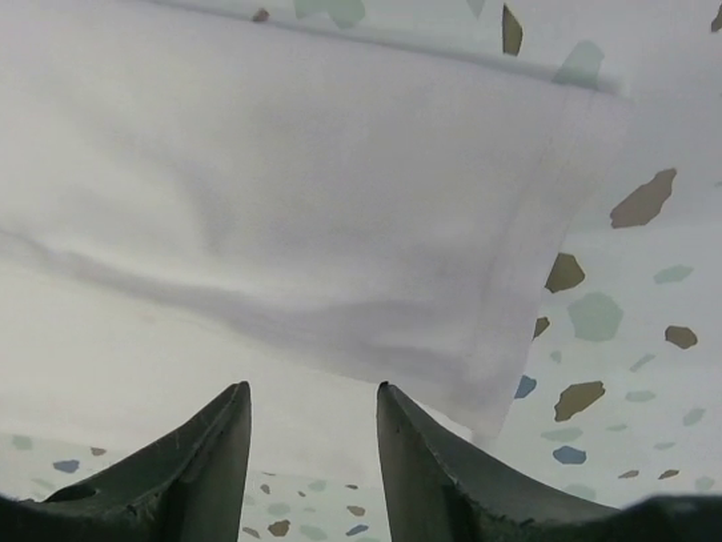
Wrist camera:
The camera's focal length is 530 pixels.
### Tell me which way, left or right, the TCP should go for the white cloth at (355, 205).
Right

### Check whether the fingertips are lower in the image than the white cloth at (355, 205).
Yes

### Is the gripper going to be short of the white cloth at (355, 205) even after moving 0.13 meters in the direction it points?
No

